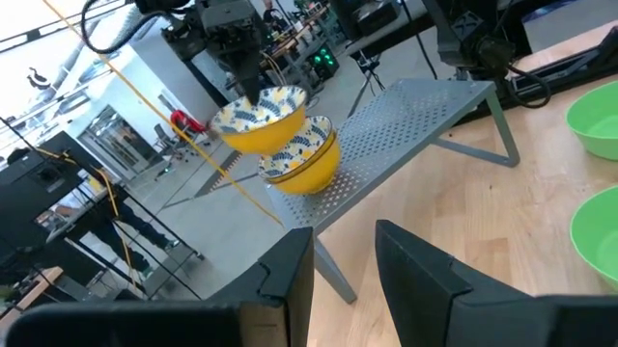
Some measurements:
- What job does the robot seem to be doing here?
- Stacking bowls on a rack
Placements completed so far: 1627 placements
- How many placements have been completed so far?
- So far, 1627 placements have been completed.
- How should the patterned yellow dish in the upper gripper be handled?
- Grip it firmly but gently by the rim and lower it slowly so it doesn't chip.
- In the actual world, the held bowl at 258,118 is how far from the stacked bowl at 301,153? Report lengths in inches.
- 4 inches
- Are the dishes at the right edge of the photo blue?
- No, they are green.
